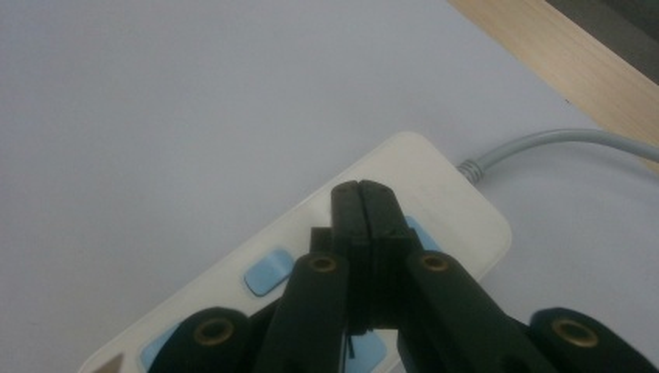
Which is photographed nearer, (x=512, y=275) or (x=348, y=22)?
(x=512, y=275)

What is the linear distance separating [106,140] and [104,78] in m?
0.041

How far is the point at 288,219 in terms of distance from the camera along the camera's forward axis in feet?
0.459

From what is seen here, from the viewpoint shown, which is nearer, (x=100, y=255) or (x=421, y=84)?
(x=100, y=255)

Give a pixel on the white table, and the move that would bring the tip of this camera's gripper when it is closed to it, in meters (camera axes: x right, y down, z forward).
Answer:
(171,117), offset (-0.095, -0.044, 0.073)

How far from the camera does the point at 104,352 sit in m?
0.117

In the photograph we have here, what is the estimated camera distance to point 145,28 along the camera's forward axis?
0.674ft

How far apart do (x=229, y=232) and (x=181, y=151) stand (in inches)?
2.06

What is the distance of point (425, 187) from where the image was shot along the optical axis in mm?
152

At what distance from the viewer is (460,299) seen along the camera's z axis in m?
0.060

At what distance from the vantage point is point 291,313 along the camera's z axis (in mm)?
57

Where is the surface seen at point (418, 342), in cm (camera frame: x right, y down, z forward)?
(1.7, 3.0, 6.5)

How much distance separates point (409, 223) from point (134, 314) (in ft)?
0.416

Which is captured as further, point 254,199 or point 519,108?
point 519,108

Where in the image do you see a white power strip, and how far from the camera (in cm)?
(435, 187), 15.2 cm

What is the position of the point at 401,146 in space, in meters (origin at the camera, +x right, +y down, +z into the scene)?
(0.034, -0.019, 0.159)

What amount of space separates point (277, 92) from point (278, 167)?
4.8 centimetres

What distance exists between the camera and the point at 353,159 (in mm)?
187

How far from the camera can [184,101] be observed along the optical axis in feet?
0.622
